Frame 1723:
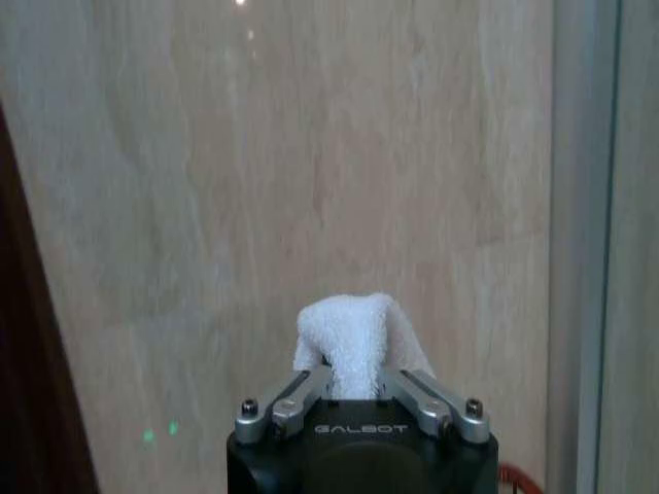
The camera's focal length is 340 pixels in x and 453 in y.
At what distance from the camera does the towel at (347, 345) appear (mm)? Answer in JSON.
{"estimate_mm": 190}
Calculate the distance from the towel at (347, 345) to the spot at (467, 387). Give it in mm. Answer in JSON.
{"estimate_mm": 311}
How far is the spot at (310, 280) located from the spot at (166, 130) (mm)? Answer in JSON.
{"estimate_mm": 200}
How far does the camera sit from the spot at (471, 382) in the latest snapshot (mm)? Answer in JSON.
{"estimate_mm": 437}
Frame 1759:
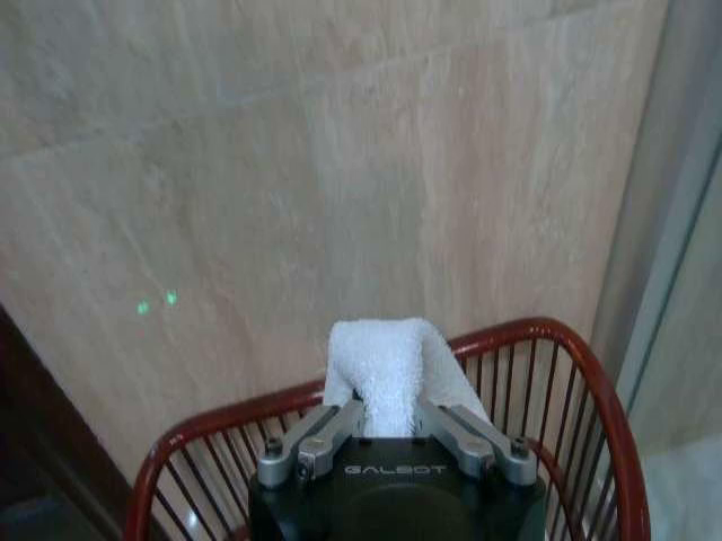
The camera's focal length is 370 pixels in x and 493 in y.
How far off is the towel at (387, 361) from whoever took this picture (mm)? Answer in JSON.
{"estimate_mm": 203}
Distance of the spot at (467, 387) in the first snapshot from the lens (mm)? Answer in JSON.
{"estimate_mm": 435}
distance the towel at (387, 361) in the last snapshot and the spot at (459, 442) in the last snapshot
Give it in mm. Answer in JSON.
{"estimate_mm": 61}
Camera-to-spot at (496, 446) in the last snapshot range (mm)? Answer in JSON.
{"estimate_mm": 144}
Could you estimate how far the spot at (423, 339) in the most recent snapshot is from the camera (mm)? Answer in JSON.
{"estimate_mm": 220}
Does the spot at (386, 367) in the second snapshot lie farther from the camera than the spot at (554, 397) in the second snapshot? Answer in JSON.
{"estimate": false}
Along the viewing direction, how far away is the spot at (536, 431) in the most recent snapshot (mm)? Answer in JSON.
{"estimate_mm": 438}
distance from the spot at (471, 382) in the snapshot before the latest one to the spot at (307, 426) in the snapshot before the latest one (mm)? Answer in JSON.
{"estimate_mm": 358}
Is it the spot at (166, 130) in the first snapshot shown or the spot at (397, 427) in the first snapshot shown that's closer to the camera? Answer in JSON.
{"estimate": "spot at (397, 427) in the first snapshot shown"}
